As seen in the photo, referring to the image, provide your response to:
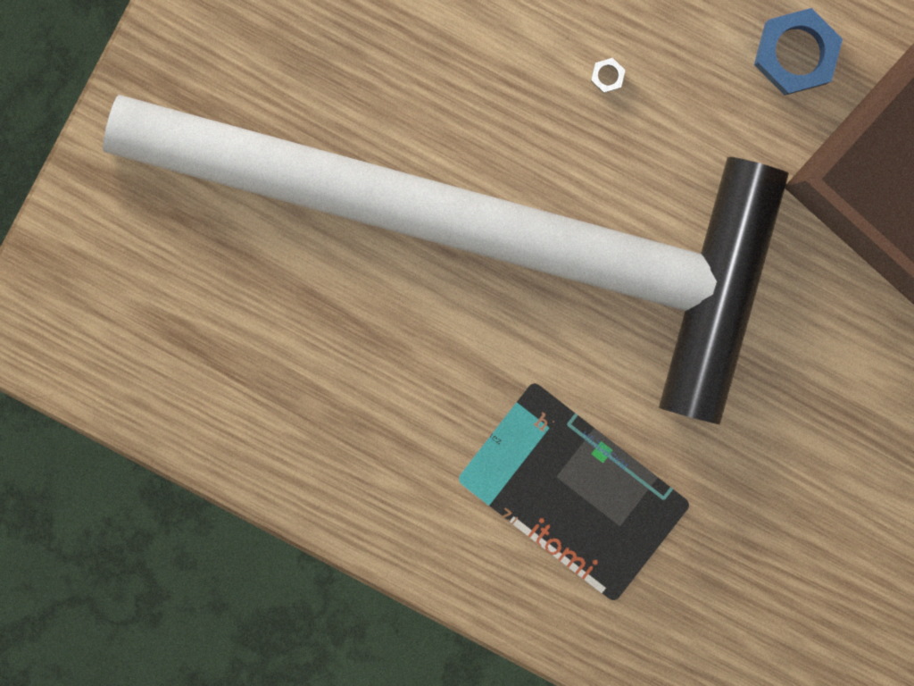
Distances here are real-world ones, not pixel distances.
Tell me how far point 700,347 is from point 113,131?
26.1cm

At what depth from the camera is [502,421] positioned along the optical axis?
1.192m

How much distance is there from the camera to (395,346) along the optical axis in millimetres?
1192

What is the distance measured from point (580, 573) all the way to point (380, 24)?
0.818ft

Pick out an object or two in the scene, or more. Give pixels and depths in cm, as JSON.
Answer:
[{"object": "nut", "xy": [823, 39], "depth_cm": 117.3}]

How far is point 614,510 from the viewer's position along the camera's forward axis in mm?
1193

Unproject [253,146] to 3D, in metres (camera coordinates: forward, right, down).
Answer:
(1.167, -0.085, -0.082)

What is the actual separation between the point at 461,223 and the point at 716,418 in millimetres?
134

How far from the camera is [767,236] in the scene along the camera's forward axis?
3.841 ft

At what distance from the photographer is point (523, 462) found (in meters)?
1.192

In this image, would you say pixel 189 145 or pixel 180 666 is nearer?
pixel 189 145

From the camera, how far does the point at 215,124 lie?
3.843 ft

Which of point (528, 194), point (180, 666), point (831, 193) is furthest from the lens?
point (180, 666)

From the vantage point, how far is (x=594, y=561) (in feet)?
3.915

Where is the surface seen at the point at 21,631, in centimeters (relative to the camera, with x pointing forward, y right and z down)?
(192.3, -30.0, 19.8)

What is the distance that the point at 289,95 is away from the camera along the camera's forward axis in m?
1.190

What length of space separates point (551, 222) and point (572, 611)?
0.167 m

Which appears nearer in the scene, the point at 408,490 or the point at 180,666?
the point at 408,490
